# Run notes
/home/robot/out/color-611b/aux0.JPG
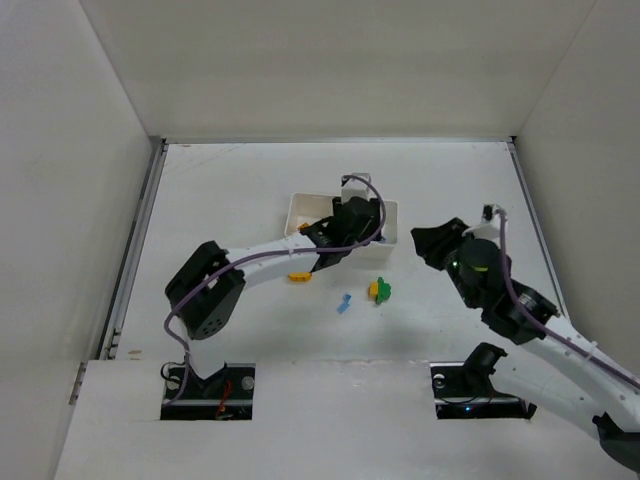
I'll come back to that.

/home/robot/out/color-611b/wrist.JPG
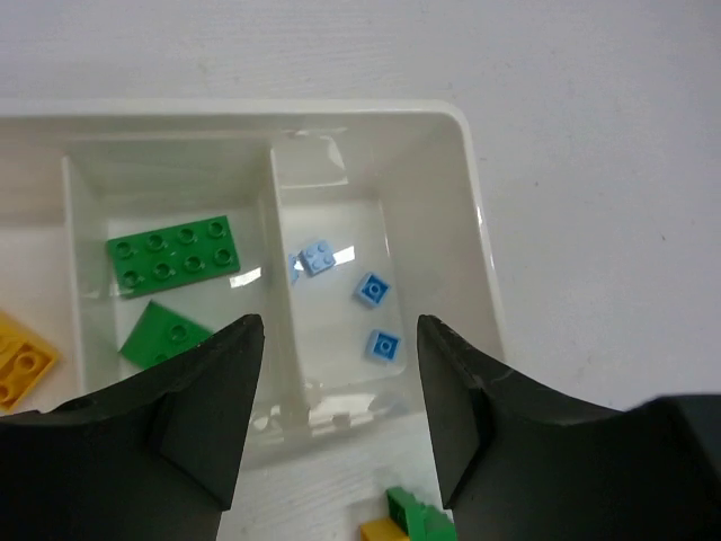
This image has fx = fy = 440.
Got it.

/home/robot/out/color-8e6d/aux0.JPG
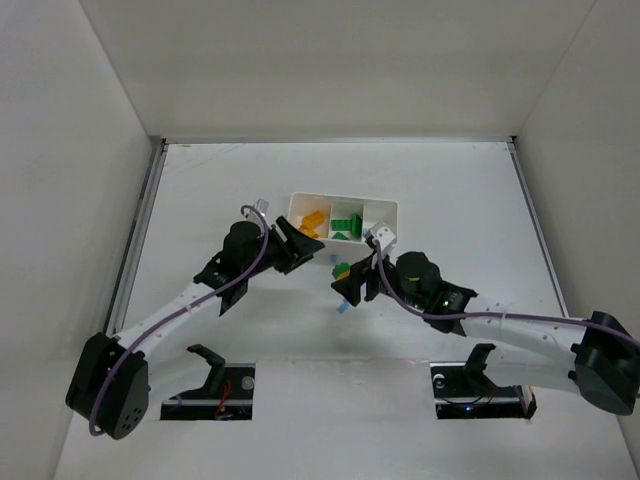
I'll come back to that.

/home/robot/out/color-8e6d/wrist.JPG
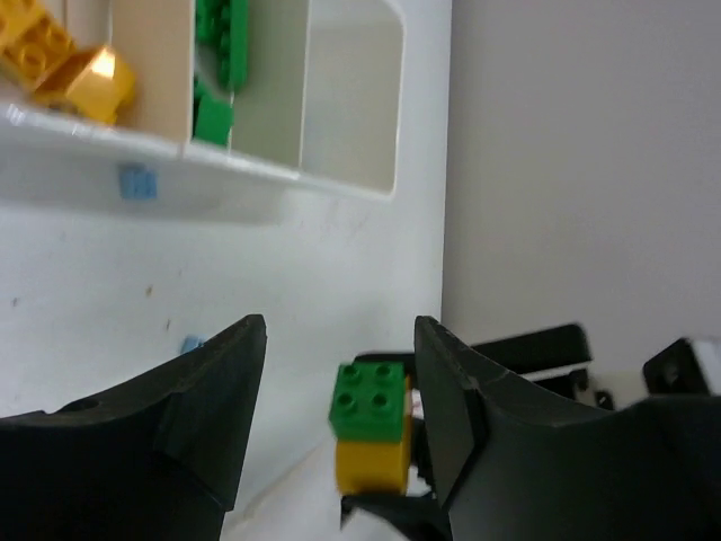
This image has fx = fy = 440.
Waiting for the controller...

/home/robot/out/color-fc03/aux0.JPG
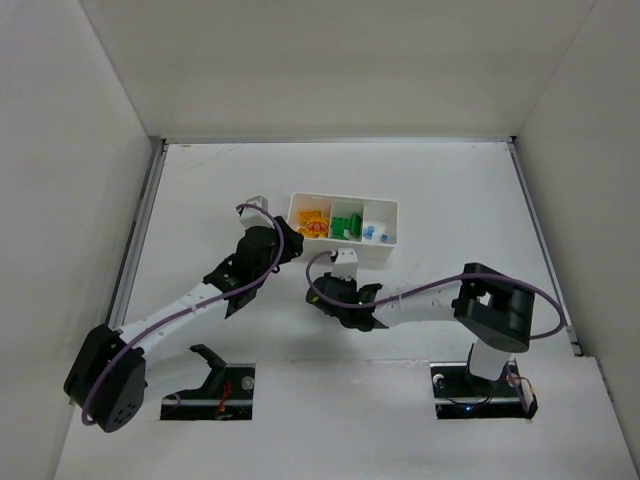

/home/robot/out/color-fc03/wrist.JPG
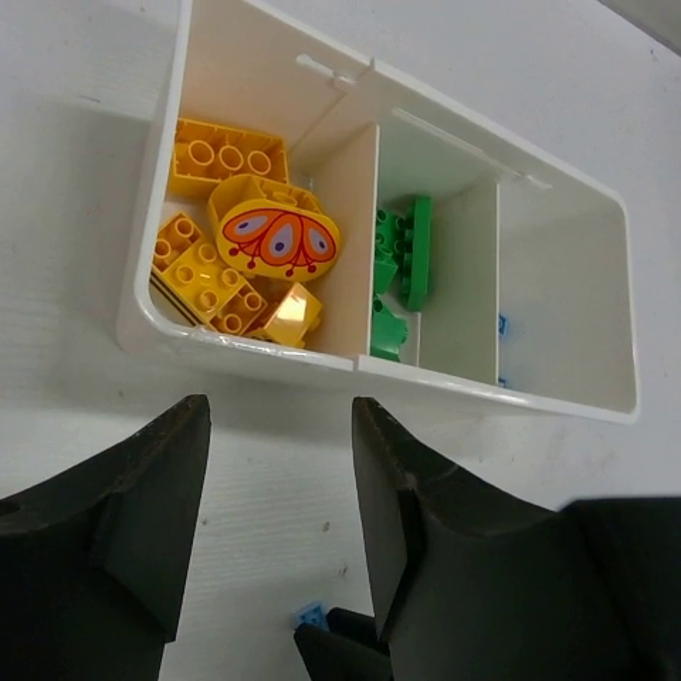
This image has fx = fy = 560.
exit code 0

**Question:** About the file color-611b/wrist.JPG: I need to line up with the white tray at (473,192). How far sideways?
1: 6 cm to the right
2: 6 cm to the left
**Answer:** 1

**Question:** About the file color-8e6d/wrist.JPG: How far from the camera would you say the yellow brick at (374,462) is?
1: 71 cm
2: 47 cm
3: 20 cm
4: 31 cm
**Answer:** 3

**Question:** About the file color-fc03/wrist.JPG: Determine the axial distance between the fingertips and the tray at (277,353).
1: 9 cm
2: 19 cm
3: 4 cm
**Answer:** 3

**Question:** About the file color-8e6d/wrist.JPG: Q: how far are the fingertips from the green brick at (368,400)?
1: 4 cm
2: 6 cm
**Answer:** 2

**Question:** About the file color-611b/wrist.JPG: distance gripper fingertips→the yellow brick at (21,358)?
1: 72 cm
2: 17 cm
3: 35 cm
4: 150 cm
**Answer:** 2

